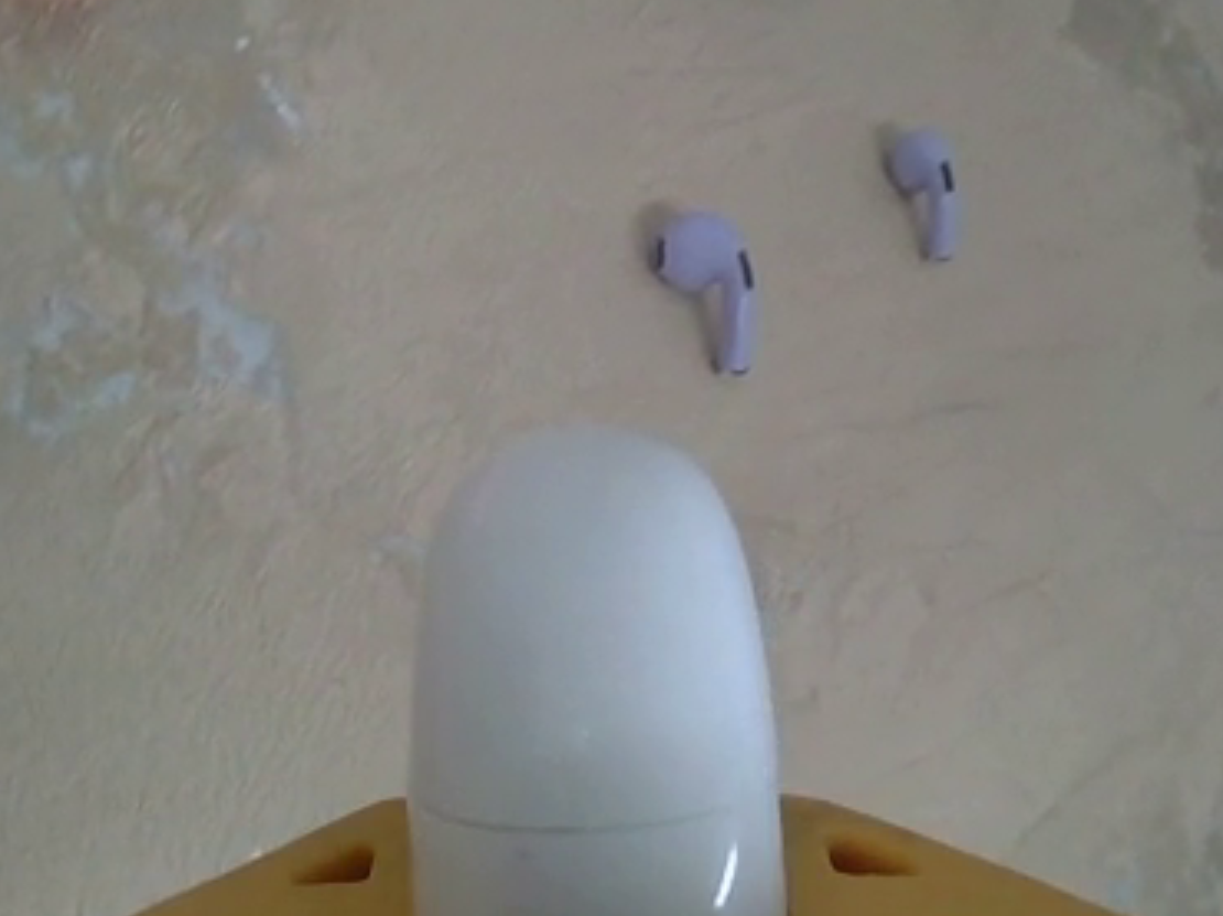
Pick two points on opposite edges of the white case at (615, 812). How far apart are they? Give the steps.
Actual size ≈ 1.9 cm
Opposite edges: (413, 824), (779, 804)
Size in the image = √((779 - 413)² + (824 - 804)²) = 367 px
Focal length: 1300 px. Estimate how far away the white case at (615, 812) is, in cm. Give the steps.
Depth = focal length · actual size / size in the image = 1300 · 1.9 / 367 = 6.7 cm
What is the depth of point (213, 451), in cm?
18.8
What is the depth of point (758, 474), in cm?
26.1
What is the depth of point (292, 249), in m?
0.207
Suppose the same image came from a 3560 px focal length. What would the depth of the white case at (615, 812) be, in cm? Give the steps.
Depth = focal length · actual size / size in the image = 3560 · 1.9 / 367 = 18.4 cm
